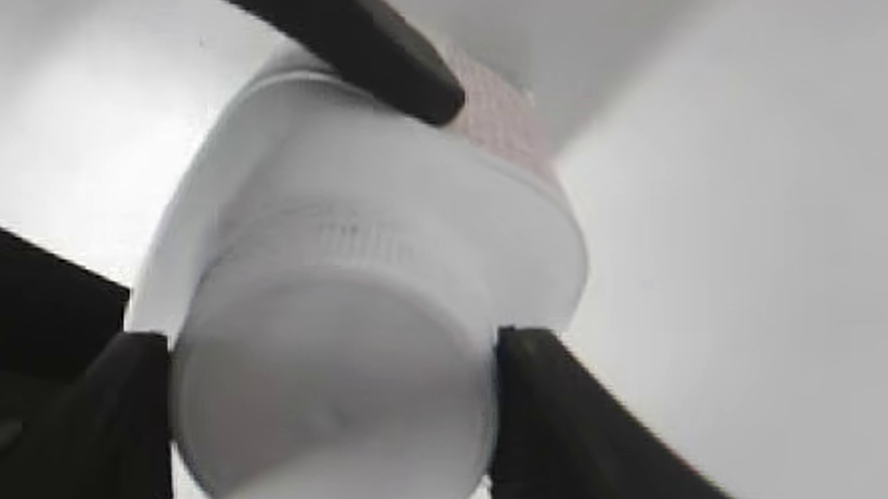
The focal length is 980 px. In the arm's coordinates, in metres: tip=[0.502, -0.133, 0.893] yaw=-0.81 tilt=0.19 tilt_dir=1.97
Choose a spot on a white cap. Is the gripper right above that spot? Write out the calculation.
White cap: at (326, 456)
Where the gripper would land: (336, 405)
Offset right in the picture ≈ 0.000 m
Offset up in the picture ≈ -0.001 m
Picture right, in the arm's axes = (cos(yaw), sin(yaw)) = (cos(-0.81), sin(-0.81)) = (0.689, -0.724)
Picture up, in the arm's axes = (-sin(yaw), cos(yaw)) = (0.724, 0.689)
Move = offset right × picture right + offset up × picture up = 0.000 × (0.689, -0.724) + (-0.001) × (0.724, 0.689) = (-0.001, -0.001) m
Goal = tip + move = (0.502, -0.133) + (-0.001, -0.001) = (0.501, -0.134) m
Length of the move = √((-0.001)² + (-0.001)²) = 0.001 m
Lined up (within 0.02 m)? 0.001 < 0.02, so yes
